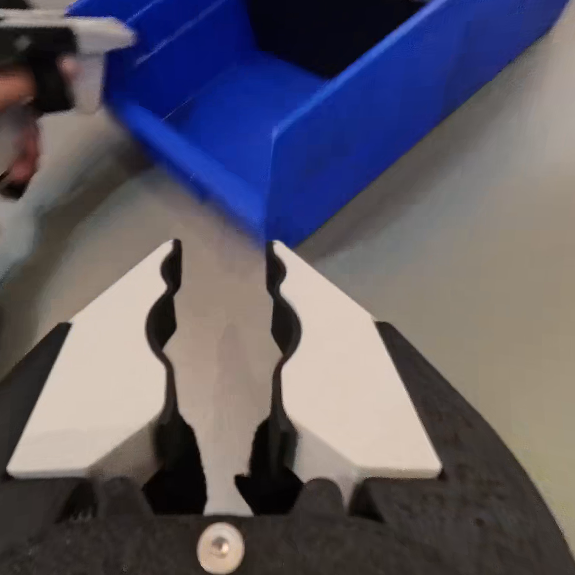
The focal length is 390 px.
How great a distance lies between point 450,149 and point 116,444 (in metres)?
0.269

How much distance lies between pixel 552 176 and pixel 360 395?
23.2cm

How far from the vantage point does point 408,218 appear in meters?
0.246

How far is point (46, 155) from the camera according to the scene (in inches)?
13.09

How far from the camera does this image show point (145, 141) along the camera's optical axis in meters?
0.255

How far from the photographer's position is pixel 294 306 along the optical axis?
100mm

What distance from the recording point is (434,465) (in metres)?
0.068

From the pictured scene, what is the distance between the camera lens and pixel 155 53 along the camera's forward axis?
291 mm

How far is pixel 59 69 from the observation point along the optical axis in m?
0.231

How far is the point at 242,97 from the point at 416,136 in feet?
0.494

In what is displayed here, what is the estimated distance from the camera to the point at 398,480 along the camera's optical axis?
6.5cm

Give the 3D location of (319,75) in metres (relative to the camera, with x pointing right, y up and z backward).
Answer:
(0.022, 0.172, -0.316)

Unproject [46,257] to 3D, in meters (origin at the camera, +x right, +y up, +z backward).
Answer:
(-0.188, 0.024, -0.271)

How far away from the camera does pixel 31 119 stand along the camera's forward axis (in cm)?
24.1

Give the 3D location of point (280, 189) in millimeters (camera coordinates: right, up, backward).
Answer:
(-5, 46, -180)
